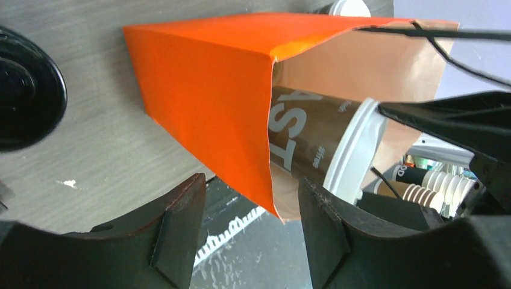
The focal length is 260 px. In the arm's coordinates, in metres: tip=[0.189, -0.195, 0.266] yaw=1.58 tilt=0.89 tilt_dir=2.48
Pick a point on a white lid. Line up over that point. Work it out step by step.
White lid: pixel (354, 156)
Where the gripper would land: (137, 126)
Gap right in the picture ≈ 0.062 m
Gap up in the picture ≈ 0.007 m, after correcting for the viewing angle (in raw pixels, the point is below the landing spot)
Picture right, in the arm's axes = (cos(yaw), sin(yaw)) = (cos(1.58), sin(1.58)) = (-0.009, 1.000)
Picture up, in the arm's axes = (-sin(yaw), cos(yaw)) = (-1.000, -0.009)
Move = gap right × picture right + gap up × picture up = 0.062 × (-0.009, 1.000) + 0.007 × (-1.000, -0.009) = (-0.008, 0.062) m
Target = tip + move = (0.189, -0.195) + (-0.008, 0.062) = (0.181, -0.133) m
Length of the move = √((-0.008)² + 0.062²) = 0.063 m
Lined up before the move (within 0.02 m)? 0.063 ≥ 0.02, so no
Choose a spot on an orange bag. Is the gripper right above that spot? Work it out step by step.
Orange bag: pixel (205, 59)
Where the gripper would land: (137, 126)
Gap right in the picture ≈ 0.002 m
Gap up in the picture ≈ 0.069 m
Picture right, in the arm's axes = (cos(yaw), sin(yaw)) = (cos(1.58), sin(1.58)) = (-0.009, 1.000)
Picture up, in the arm's axes = (-sin(yaw), cos(yaw)) = (-1.000, -0.009)
Move = gap right × picture right + gap up × picture up = 0.002 × (-0.009, 1.000) + 0.069 × (-1.000, -0.009) = (-0.069, 0.001) m
Target = tip + move = (0.189, -0.195) + (-0.069, 0.001) = (0.120, -0.194) m
Length of the move = √((-0.069)² + 0.001²) = 0.069 m
Lined up (within 0.02 m)? 0.069 ≥ 0.02, so no
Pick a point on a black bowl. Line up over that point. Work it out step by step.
Black bowl: pixel (32, 85)
Where the gripper would land: (137, 126)
Gap right in the picture ≈ -0.101 m
Gap up in the picture ≈ 0.053 m
Picture right, in the arm's axes = (cos(yaw), sin(yaw)) = (cos(1.58), sin(1.58)) = (-0.009, 1.000)
Picture up, in the arm's axes = (-sin(yaw), cos(yaw)) = (-1.000, -0.009)
Move = gap right × picture right + gap up × picture up = -0.101 × (-0.009, 1.000) + 0.053 × (-1.000, -0.009) = (-0.052, -0.101) m
Target = tip + move = (0.189, -0.195) + (-0.052, -0.101) = (0.137, -0.296) m
Length of the move = √((-0.052)² + (-0.101)²) = 0.114 m
Lined up before the move (within 0.02 m)? 0.114 ≥ 0.02, so no
